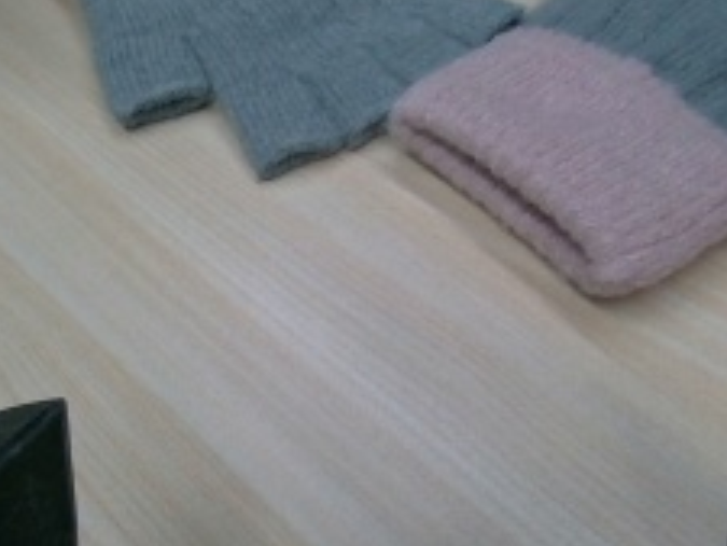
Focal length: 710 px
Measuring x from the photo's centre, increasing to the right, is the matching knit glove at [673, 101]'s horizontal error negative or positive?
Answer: positive
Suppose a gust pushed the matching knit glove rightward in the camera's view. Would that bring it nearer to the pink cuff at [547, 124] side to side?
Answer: no
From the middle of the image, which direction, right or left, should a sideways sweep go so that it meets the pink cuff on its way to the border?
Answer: right
